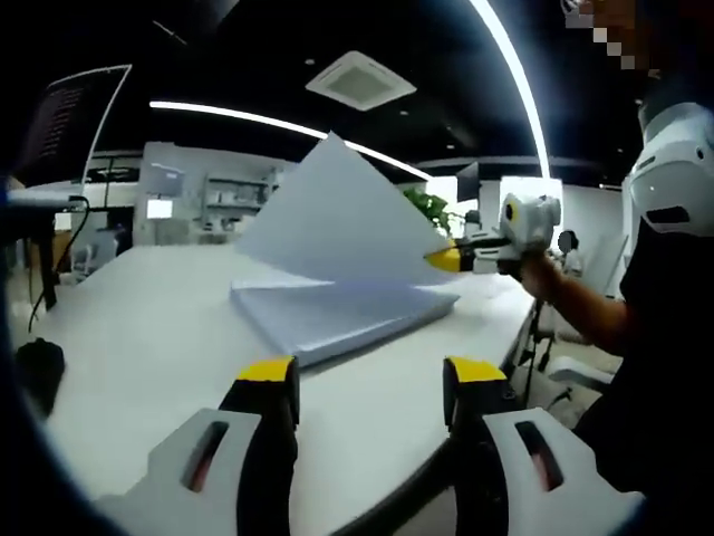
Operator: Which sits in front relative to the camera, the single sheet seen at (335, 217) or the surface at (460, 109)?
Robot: It's the single sheet seen at (335, 217).
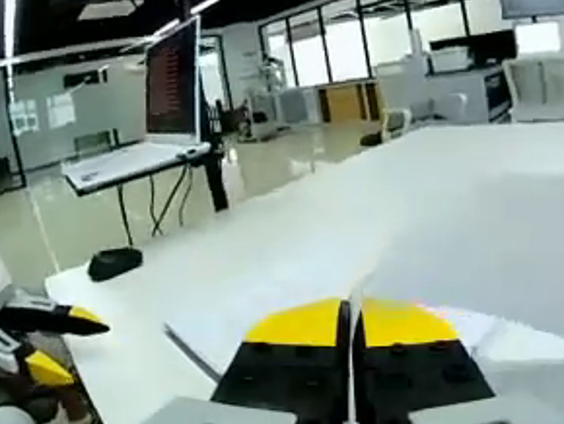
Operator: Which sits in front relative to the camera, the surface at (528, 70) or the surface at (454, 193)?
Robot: It's the surface at (454, 193).
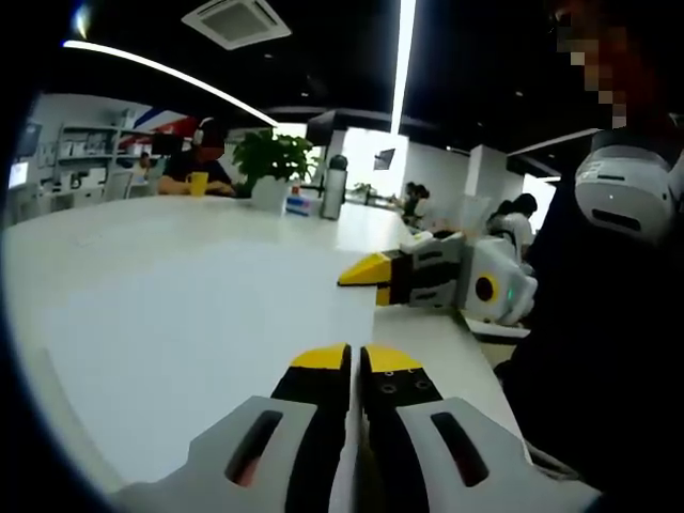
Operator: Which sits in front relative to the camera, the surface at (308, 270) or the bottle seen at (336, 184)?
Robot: It's the surface at (308, 270).
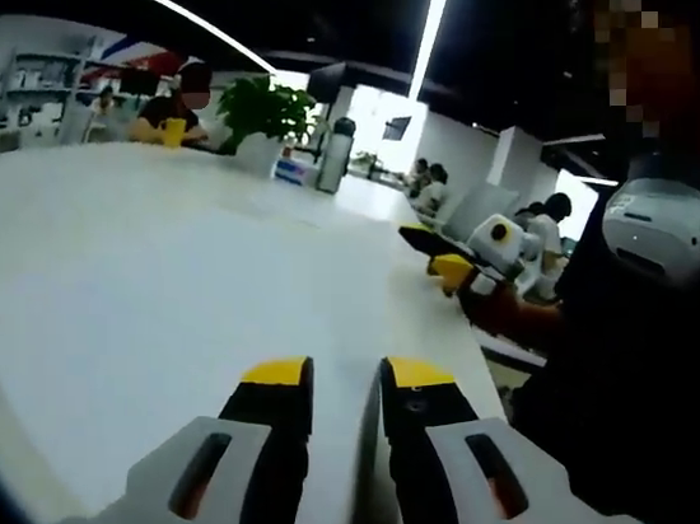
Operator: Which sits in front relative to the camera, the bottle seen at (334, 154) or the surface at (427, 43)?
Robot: It's the bottle seen at (334, 154).
